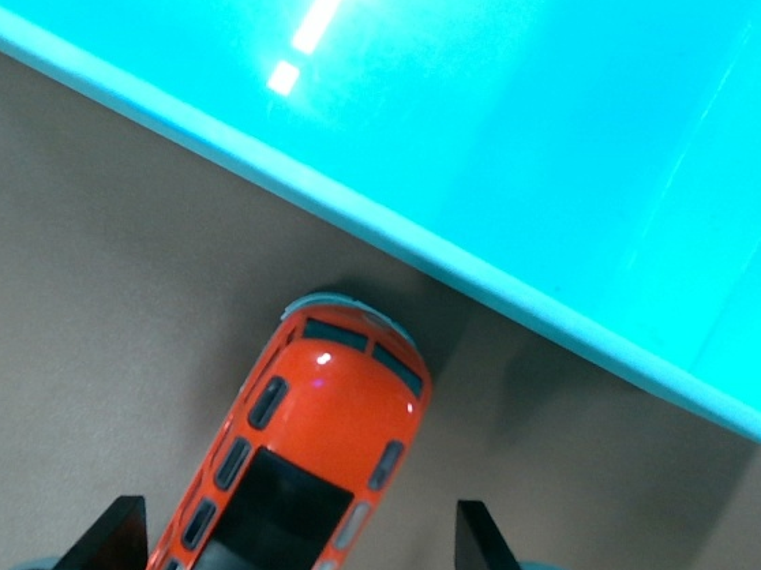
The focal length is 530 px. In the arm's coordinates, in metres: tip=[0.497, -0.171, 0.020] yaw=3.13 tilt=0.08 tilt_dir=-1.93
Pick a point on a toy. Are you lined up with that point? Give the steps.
Toy: pixel (300, 569)
Spot straight below the gripper: (305, 511)
Offset right in the image ≈ 0.000 m
Offset up in the image ≈ -0.003 m
Image right, in the arm's axes = (cos(yaw), sin(yaw)) = (cos(3.13), sin(3.13)) = (-1.000, 0.012)
Image up, in the arm's axes = (-sin(yaw), cos(yaw)) = (-0.012, -1.000)
Move = offset right · image right + offset up · image up = 0.000 · (-1.000, 0.012) + (-0.003) · (-0.012, -1.000) = (0.000, 0.003) m
Target = tip + move = (0.497, -0.171) + (0.000, 0.003) = (0.497, -0.168) m
Distance to move = √(0.000² + 0.003²) = 0.003 m
Lined up (within 0.02 m)? 0.003 < 0.02, so yes
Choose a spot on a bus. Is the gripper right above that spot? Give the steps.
Bus: pixel (289, 503)
Spot straight below the gripper: (305, 511)
Offset right in the image ≈ -0.002 m
Offset up in the image ≈ 0.015 m
Image right, in the arm's axes = (cos(yaw), sin(yaw)) = (cos(3.13), sin(3.13)) = (-1.000, 0.012)
Image up, in the arm's axes = (-sin(yaw), cos(yaw)) = (-0.012, -1.000)
Move = offset right · image right + offset up · image up = -0.002 · (-1.000, 0.012) + 0.015 · (-0.012, -1.000) = (0.002, -0.015) m
Target = tip + move = (0.497, -0.171) + (0.002, -0.015) = (0.499, -0.186) m
Distance to move = √(0.002² + (-0.015)²) = 0.015 m
Lined up (within 0.02 m)? 0.015 < 0.02, so yes
